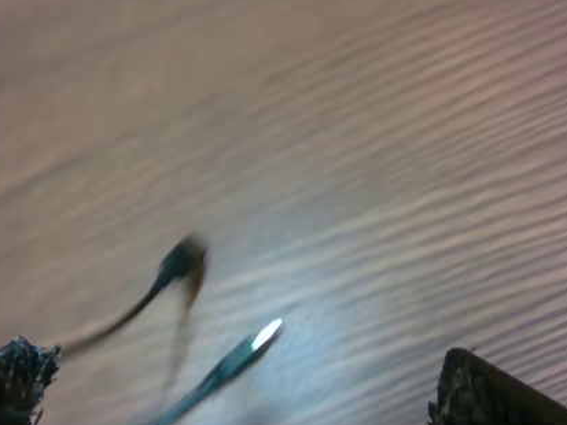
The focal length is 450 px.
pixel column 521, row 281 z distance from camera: 23 centimetres
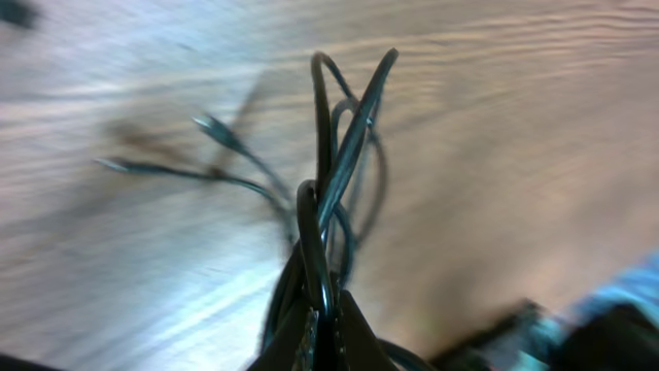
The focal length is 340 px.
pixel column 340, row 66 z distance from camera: 27 centimetres
